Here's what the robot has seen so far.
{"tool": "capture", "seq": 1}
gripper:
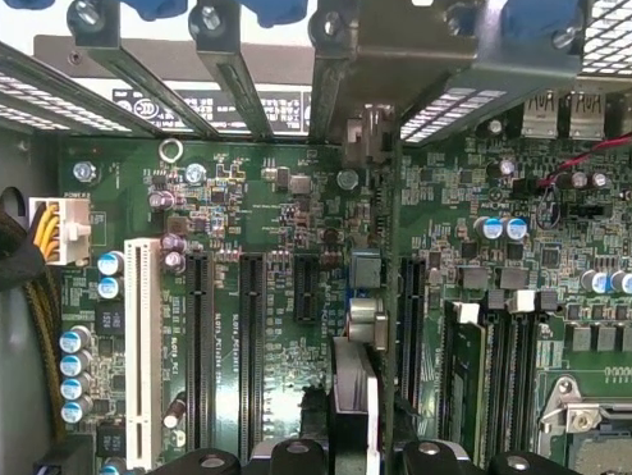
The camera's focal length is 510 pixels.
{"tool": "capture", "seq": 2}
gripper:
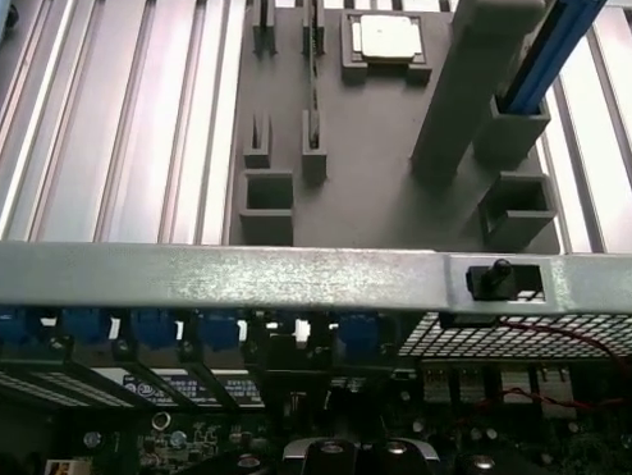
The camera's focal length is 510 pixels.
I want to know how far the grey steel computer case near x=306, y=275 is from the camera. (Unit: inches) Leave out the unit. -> 4.9
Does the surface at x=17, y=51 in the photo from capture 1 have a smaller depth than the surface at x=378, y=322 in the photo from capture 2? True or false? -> true
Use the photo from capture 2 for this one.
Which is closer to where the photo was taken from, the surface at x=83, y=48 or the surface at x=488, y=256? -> surface at x=488, y=256
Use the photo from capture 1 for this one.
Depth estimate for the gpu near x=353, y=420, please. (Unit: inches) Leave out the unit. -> 4.6
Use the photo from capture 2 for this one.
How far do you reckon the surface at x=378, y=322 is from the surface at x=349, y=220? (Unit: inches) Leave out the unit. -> 6.8
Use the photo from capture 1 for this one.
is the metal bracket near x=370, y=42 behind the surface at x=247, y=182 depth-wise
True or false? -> false
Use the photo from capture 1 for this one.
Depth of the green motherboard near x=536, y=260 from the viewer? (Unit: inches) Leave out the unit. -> 7.9
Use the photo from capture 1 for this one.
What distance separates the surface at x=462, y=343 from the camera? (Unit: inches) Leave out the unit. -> 7.3
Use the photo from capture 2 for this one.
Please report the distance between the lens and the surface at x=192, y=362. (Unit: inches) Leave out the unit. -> 6.2
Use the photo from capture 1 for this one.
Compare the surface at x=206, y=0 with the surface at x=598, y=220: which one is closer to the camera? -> surface at x=206, y=0
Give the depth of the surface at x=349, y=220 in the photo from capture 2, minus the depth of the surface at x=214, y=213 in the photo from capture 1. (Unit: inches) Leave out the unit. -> 5.0
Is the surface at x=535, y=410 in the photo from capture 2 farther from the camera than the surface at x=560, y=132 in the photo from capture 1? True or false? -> true
